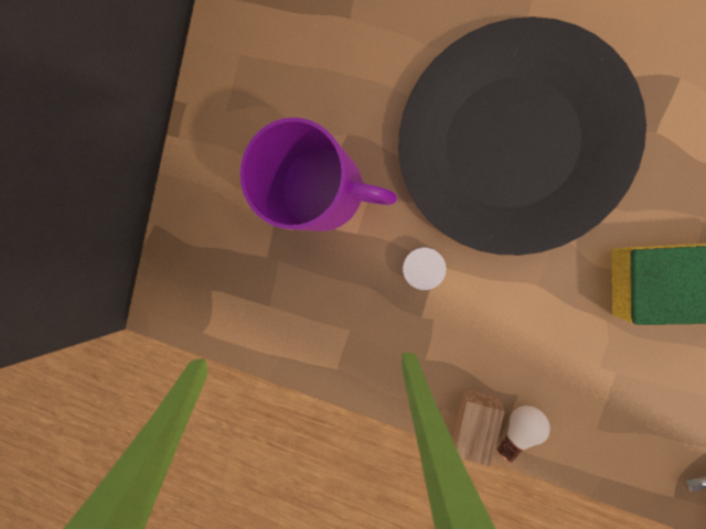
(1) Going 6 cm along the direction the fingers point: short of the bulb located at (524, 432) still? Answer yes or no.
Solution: Yes.
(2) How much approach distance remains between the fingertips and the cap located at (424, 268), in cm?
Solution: About 21.9 cm.
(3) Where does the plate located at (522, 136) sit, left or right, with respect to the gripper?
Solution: Right, no doubt.
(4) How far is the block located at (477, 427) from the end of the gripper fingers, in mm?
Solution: Distance is 284 mm.
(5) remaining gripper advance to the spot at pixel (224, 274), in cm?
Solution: That'd be 27.2 cm.
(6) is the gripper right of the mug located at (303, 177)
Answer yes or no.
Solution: Yes.
